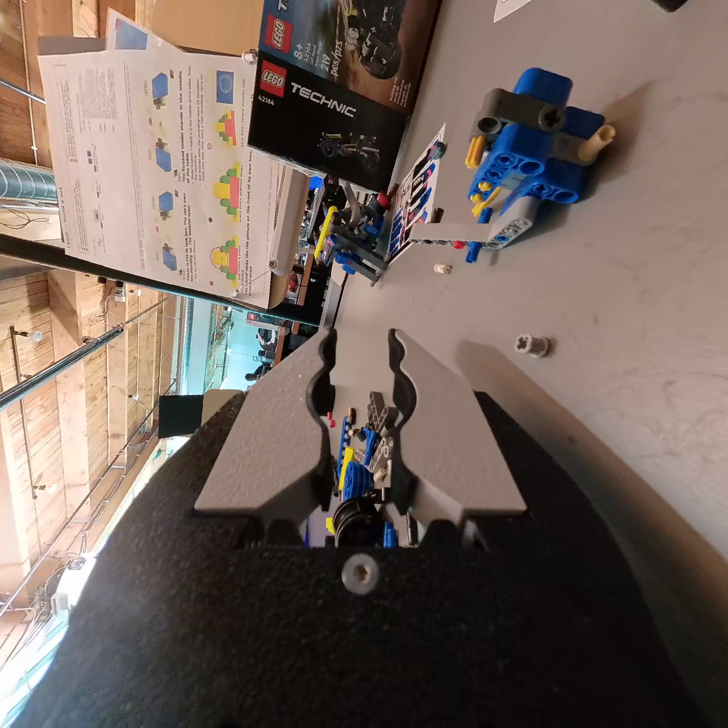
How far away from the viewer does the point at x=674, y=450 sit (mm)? ~67 mm
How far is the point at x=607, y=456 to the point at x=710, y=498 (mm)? ~20 mm
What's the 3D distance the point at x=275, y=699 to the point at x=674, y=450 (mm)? ~87 mm
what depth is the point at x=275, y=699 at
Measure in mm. ~38 mm
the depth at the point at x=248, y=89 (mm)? ~360 mm
